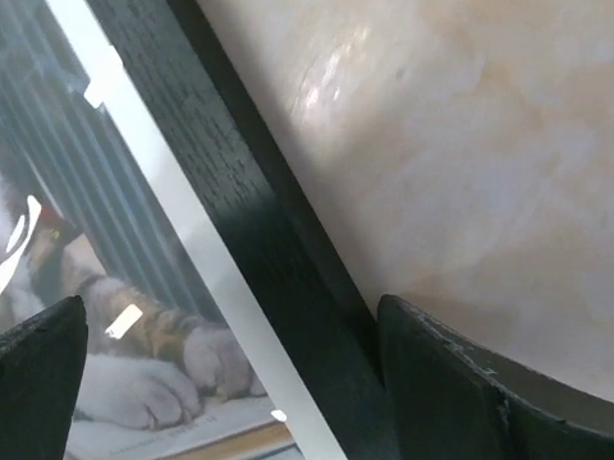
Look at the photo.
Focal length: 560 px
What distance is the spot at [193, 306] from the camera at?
About 17.1 centimetres.
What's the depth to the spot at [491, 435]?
Its depth is about 8.5 centimetres.
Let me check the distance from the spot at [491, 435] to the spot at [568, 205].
6.7 centimetres
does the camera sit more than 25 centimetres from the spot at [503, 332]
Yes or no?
No
